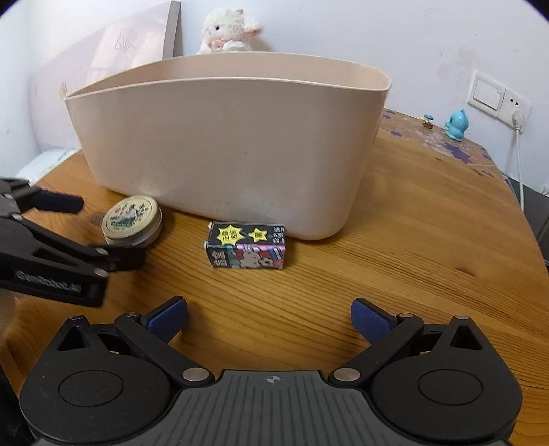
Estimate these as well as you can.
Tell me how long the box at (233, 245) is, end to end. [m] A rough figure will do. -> 0.05m
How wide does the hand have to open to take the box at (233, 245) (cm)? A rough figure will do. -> 3cm
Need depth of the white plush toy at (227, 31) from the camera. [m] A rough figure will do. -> 0.43m
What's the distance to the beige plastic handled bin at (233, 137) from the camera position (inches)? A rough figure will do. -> 5in
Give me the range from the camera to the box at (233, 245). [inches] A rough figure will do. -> 6in
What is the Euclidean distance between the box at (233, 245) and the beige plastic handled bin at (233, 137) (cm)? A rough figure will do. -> 7cm
